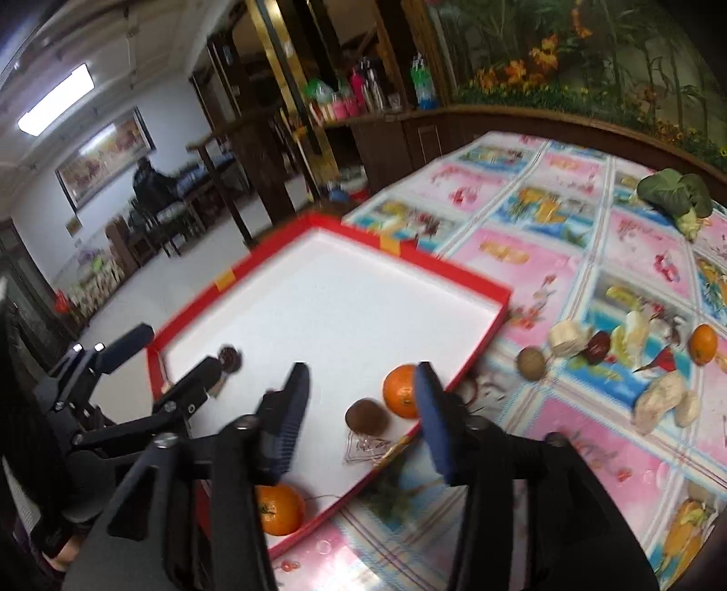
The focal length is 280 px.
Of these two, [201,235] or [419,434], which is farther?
[201,235]

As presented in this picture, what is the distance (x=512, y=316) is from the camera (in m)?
0.198

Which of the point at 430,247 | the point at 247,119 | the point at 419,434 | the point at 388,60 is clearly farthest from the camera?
the point at 388,60

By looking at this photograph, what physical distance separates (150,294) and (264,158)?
2.355 metres

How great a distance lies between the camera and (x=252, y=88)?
2.610 m

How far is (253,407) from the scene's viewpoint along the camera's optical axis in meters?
0.193

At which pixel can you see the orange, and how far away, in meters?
(400, 391), 0.149 meters

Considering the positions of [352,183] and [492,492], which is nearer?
[492,492]

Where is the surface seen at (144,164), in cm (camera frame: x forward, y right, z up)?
(225.2, -251.9, 157.9)

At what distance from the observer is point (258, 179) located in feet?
3.381

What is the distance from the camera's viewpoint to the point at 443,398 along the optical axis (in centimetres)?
9.0

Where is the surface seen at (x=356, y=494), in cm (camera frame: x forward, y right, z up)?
(13.8, -0.2, -11.6)

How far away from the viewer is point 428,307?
0.728ft

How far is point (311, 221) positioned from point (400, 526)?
1.074ft

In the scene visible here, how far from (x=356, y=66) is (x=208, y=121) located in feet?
12.157

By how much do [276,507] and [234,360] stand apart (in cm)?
13.7

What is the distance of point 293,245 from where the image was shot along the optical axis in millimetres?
337

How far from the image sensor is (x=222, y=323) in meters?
0.273

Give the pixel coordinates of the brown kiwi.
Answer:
(366, 416)
